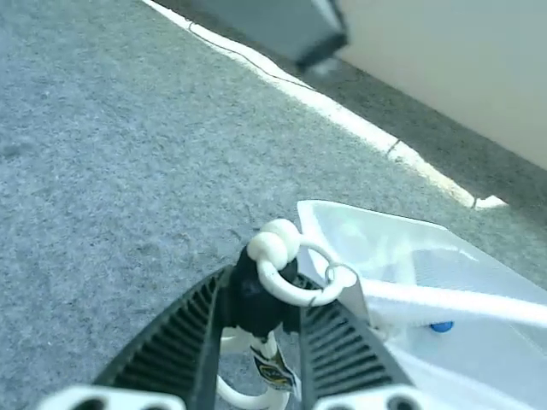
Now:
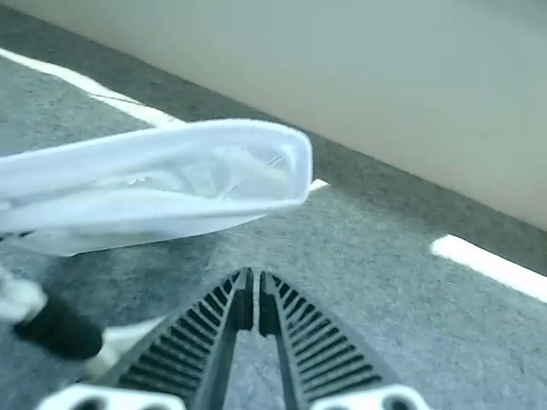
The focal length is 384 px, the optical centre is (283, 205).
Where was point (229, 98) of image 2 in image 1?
[398, 92]
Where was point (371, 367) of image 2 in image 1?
on the gripper
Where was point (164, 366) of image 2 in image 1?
on the gripper
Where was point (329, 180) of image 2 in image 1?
[508, 199]
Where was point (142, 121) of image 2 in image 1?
[308, 107]
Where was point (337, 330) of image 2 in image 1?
on the gripper
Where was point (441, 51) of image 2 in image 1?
out of view
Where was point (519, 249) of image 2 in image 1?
out of view
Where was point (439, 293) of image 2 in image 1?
out of view
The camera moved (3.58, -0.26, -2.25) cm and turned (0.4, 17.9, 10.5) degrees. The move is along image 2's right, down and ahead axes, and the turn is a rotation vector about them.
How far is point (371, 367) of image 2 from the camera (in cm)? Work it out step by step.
Match in image 1: it moves with the camera, so can't triangulate
Depth ≈ 8.7 cm
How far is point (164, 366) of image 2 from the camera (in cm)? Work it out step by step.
Match in image 1: it moves with the camera, so can't triangulate
Depth ≈ 8.4 cm
